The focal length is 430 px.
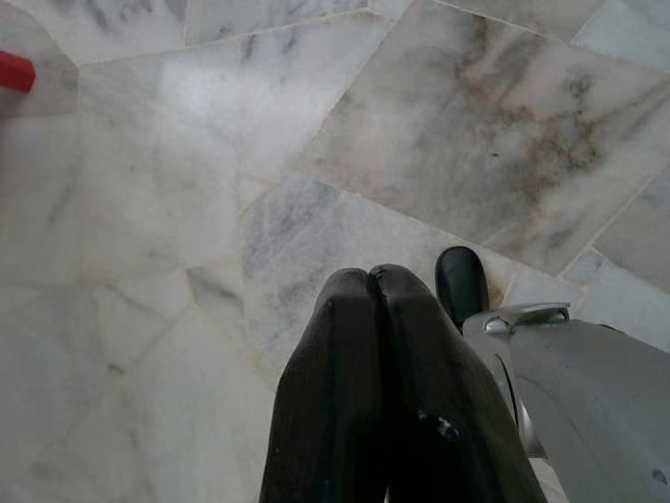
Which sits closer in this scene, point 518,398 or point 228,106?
point 518,398

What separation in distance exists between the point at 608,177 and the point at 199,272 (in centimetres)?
64.9

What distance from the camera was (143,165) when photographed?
0.753 m

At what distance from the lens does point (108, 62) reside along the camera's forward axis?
775mm

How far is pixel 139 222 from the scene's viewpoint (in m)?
0.754

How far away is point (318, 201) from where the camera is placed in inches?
26.83

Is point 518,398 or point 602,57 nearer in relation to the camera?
point 518,398

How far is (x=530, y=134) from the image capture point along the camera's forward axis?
626 millimetres

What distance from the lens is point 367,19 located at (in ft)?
2.185

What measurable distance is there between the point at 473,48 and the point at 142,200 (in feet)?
1.967

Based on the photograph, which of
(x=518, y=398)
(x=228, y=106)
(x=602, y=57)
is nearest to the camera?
(x=518, y=398)

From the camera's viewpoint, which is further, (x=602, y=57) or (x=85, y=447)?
(x=85, y=447)

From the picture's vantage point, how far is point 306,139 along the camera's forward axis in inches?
26.98

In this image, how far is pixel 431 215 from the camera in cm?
65.0

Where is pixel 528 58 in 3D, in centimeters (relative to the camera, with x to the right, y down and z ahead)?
(28.1, -29.3, 62.6)

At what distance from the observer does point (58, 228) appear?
0.809 m

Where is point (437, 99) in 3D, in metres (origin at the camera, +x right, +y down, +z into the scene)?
(0.151, -0.240, 0.649)

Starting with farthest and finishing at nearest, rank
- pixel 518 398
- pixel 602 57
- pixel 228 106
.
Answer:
1. pixel 228 106
2. pixel 602 57
3. pixel 518 398

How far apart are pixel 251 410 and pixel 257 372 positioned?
0.063m

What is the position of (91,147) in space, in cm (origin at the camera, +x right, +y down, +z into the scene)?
(-45.5, -20.2, 78.5)

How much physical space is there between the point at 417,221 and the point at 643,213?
12.43 inches

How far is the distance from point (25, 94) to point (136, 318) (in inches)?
19.55
